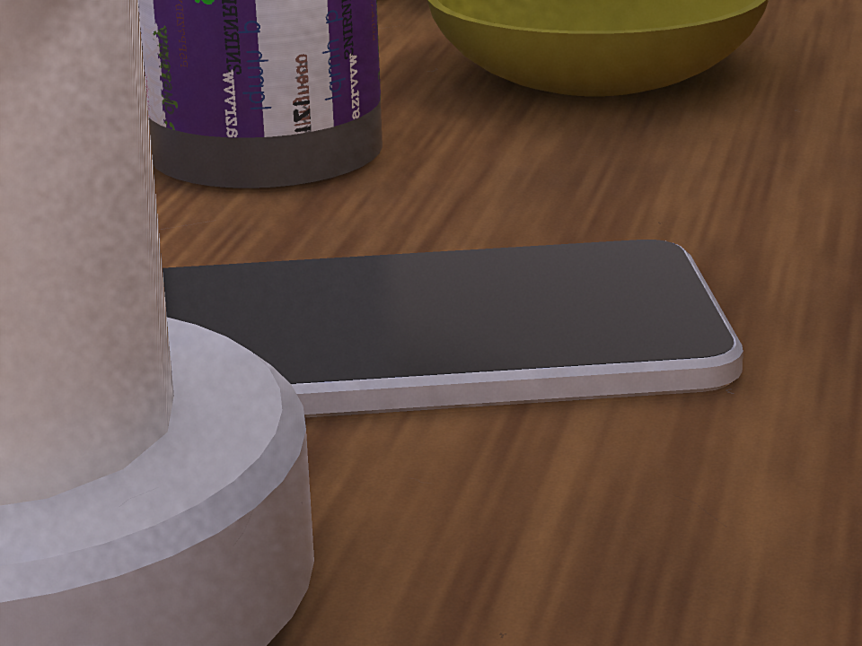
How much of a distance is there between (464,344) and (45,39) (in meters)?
0.16

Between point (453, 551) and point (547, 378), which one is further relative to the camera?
point (547, 378)

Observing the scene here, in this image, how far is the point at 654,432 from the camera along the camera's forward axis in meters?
0.41

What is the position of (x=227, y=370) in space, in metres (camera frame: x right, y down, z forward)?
(-0.038, 0.009, 0.362)

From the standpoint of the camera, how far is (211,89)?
54.4cm

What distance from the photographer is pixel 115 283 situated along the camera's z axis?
317 mm

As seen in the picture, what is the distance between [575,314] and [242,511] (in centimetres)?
14.7

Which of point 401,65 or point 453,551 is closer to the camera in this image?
point 453,551

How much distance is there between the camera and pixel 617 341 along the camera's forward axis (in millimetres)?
434

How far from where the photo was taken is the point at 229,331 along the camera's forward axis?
0.45m

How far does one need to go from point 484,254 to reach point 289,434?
0.499 feet

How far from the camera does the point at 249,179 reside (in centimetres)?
55.3

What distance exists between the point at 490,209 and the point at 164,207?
91 millimetres

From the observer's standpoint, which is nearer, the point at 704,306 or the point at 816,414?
the point at 816,414

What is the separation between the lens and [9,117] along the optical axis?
29.4 cm

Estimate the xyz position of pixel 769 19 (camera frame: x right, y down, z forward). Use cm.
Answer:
(12.3, -11.1, 71.1)

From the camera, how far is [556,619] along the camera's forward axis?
34.5 cm
